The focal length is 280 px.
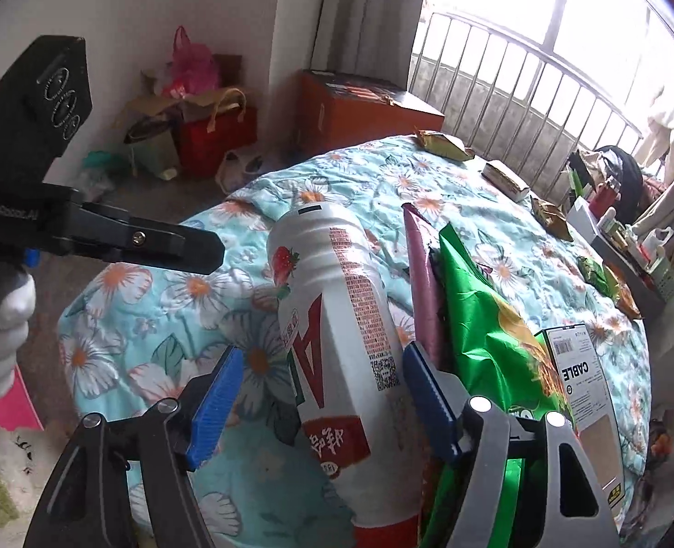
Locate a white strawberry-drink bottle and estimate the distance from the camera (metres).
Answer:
(342, 342), 0.110 metres

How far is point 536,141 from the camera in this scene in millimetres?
1584

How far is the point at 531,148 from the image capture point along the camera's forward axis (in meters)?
1.644

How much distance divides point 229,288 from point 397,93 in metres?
1.136

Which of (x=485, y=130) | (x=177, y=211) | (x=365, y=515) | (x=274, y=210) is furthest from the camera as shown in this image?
(x=485, y=130)

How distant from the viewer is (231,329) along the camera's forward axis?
7.09 inches

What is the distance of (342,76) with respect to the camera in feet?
3.423

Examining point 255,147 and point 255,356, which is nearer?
point 255,356

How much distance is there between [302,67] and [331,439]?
55.07 inches

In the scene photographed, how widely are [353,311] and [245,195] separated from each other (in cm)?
20.7

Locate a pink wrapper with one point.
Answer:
(424, 287)

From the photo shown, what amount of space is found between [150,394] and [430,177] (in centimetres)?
37.5

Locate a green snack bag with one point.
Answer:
(485, 334)

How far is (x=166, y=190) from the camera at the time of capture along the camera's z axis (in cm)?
101.7

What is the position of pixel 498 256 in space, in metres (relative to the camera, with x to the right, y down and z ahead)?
(0.174, -0.019, 0.270)

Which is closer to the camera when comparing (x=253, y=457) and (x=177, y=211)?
(x=253, y=457)

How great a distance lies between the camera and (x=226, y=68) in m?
0.954

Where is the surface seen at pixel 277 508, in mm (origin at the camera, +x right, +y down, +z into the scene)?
(-31, 129, 115)

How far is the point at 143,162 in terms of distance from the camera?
0.959 m

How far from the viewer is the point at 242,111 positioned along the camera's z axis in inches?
40.13
